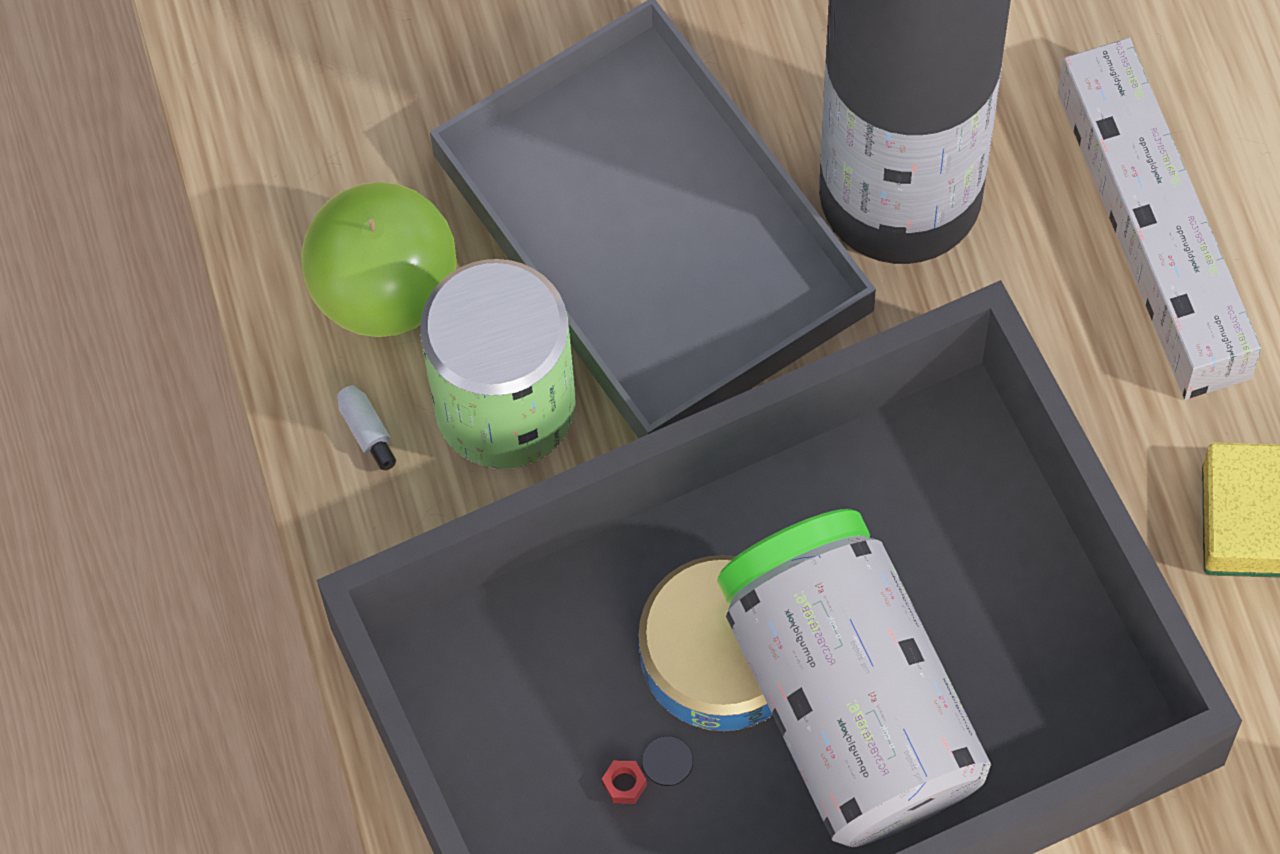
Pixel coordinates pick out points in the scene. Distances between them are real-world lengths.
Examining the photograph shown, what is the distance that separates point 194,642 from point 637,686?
2.587 feet

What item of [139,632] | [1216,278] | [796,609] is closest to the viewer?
[796,609]

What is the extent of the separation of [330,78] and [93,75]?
31.26 inches

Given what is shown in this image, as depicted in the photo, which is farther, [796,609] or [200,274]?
[200,274]

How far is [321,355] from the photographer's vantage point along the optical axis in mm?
2080

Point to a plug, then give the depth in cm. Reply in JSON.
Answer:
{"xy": [366, 426], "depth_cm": 204.7}

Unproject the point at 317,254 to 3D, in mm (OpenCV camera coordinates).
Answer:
(-167, -89, 2033)

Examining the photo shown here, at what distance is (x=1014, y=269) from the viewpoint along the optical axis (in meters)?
2.09

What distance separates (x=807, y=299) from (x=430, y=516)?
231mm

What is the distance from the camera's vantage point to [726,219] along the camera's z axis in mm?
2101

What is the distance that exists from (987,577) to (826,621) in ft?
0.52

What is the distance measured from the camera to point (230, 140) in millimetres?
2128

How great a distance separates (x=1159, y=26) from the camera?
7.027 ft

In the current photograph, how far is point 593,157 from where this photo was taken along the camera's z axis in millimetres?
2116

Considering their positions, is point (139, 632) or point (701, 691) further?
point (139, 632)

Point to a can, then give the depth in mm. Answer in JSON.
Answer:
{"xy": [499, 363], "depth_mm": 1956}

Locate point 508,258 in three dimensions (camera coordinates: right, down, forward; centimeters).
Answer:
(-7.0, -9.0, 209.7)

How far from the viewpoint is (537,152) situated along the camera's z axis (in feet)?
6.95

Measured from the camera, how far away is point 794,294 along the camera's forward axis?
2084mm
